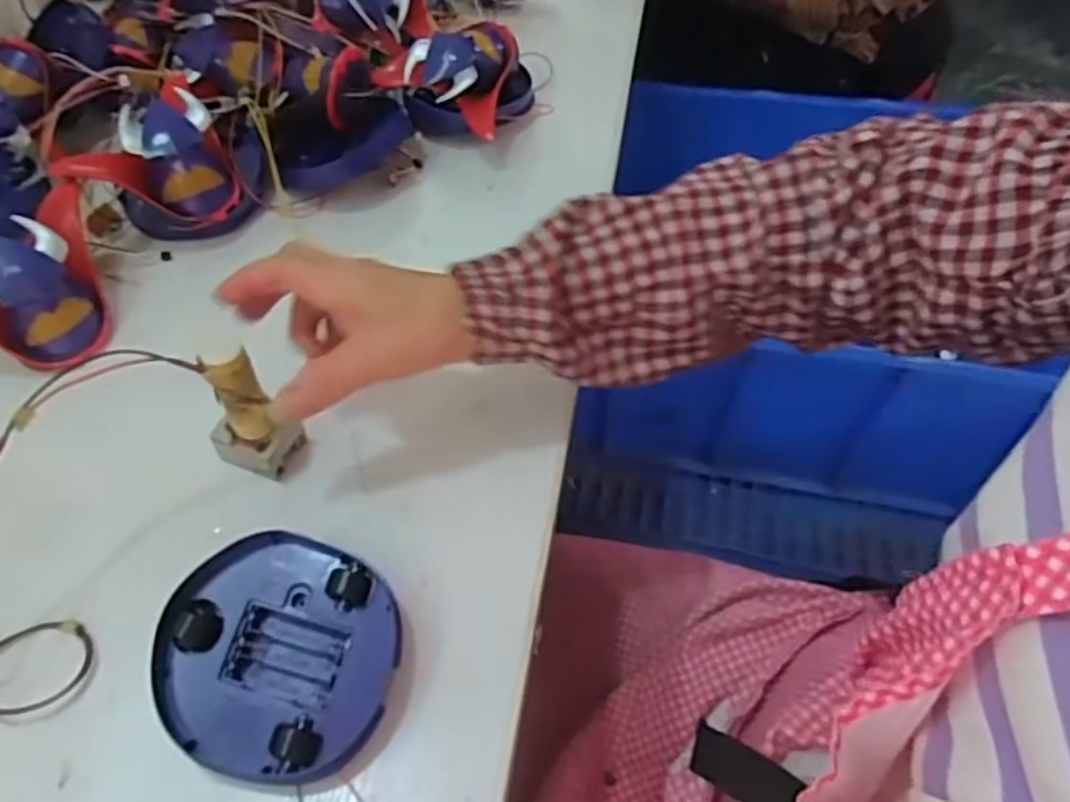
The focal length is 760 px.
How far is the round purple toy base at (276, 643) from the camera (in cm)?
35.7
